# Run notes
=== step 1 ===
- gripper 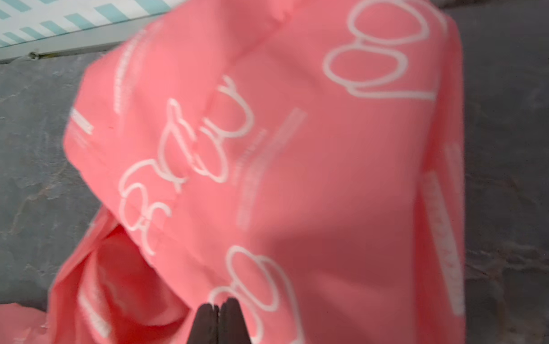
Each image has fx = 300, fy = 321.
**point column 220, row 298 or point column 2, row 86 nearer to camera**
For point column 220, row 298 versus point column 2, row 86, closer to the camera is point column 220, row 298.

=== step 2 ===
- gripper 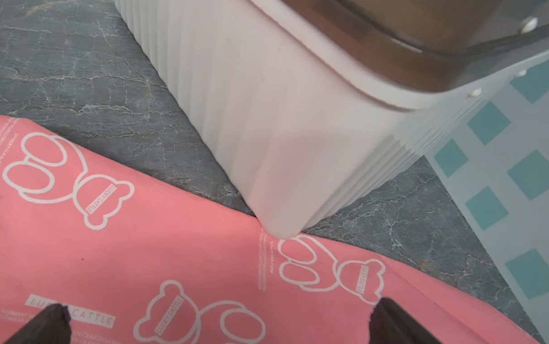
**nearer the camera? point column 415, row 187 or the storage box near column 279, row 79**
Comparing how far point column 415, row 187 and the storage box near column 279, row 79 are from the camera, the nearer is the storage box near column 279, row 79.

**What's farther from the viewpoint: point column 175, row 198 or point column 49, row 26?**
Between point column 175, row 198 and point column 49, row 26, the more distant from the lens is point column 49, row 26.

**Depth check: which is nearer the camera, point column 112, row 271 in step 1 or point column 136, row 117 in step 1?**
Between point column 136, row 117 in step 1 and point column 112, row 271 in step 1, the nearer to the camera turns out to be point column 136, row 117 in step 1.

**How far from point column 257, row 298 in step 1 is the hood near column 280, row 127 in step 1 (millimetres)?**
The straight-line distance between the hood near column 280, row 127 in step 1 and point column 257, row 298 in step 1 is 56 mm.

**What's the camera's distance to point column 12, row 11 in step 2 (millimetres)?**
Point column 12, row 11 in step 2 sits 271 mm from the camera.

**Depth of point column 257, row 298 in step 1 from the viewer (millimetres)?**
Judging by eye, point column 257, row 298 in step 1 is 107 mm from the camera.

